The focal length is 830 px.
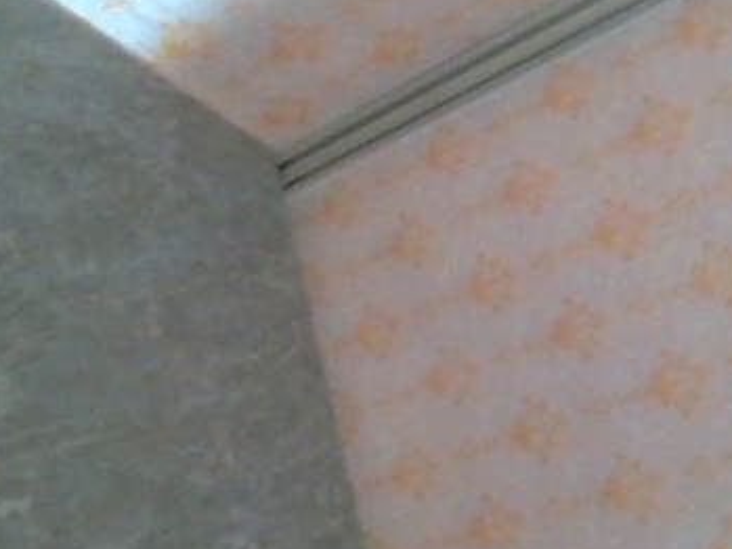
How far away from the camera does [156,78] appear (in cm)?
70.4

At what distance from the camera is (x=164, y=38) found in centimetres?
69.2

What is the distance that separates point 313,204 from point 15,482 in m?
0.51

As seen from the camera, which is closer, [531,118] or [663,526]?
[663,526]

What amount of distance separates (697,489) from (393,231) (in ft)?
1.21

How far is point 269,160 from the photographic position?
0.83 meters

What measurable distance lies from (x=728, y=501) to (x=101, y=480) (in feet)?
1.52

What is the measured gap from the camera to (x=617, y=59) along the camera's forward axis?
0.75 m

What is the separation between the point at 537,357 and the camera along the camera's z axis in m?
0.72

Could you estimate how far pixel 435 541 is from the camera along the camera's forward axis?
0.72 meters

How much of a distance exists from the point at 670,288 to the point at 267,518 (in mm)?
376

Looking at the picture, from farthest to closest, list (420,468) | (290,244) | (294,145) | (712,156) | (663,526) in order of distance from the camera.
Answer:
(294,145)
(290,244)
(420,468)
(712,156)
(663,526)

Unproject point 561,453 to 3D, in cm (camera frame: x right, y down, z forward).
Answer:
(16.7, 15.3, 69.0)

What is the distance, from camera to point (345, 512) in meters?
0.68

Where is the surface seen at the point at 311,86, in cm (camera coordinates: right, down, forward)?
(-5.0, -17.3, 79.3)

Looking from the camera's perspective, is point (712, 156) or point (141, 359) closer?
point (141, 359)

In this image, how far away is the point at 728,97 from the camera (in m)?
0.69

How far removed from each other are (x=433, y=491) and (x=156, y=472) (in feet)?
1.01

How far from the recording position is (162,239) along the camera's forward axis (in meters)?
0.62

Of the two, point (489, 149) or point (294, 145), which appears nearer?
point (489, 149)

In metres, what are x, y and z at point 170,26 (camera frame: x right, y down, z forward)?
(-0.155, -0.196, 0.682)

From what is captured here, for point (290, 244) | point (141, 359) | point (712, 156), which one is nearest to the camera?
point (141, 359)

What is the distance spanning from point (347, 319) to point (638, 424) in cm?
29.9
